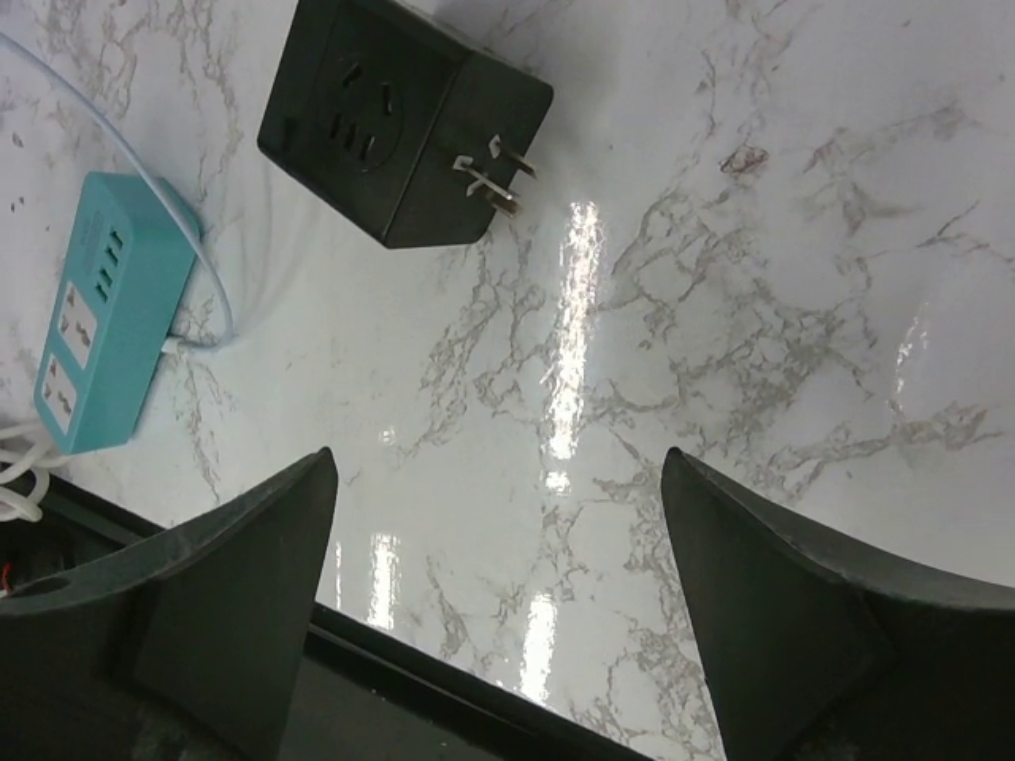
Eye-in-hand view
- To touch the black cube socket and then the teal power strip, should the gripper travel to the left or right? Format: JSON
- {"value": "left"}
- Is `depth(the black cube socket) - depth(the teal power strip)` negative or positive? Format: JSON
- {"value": "negative"}
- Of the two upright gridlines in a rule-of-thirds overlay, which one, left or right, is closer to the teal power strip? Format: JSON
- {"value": "left"}
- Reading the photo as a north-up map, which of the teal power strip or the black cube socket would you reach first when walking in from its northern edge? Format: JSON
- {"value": "the black cube socket"}
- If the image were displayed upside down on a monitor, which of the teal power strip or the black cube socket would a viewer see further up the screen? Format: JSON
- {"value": "the teal power strip"}
